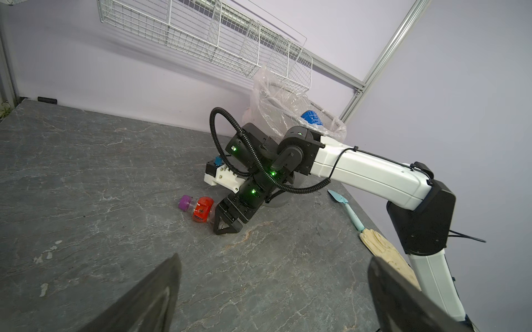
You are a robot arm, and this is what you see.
(1) Would you need to slide right to line up with the red-labelled bottle at (201, 209)?
Solution: no
(2) How far to go forward till I'm level with the red-labelled bottle at (201, 209)? Spell it out.
Solution: twenty-eight centimetres
